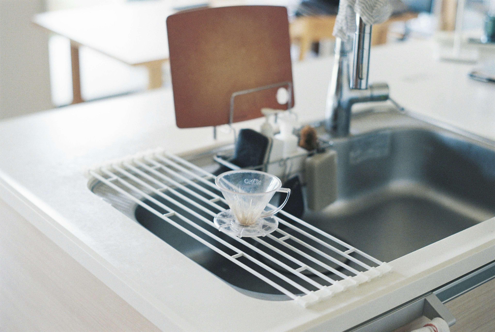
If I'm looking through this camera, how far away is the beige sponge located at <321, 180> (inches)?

~61.7 inches

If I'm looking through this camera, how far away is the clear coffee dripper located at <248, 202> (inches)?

~49.0 inches

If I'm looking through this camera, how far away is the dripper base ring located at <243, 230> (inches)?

~49.2 inches

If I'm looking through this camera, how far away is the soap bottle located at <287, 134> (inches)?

~62.0 inches

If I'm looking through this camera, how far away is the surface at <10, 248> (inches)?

~58.0 inches

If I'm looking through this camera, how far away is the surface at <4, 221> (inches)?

~58.0 inches

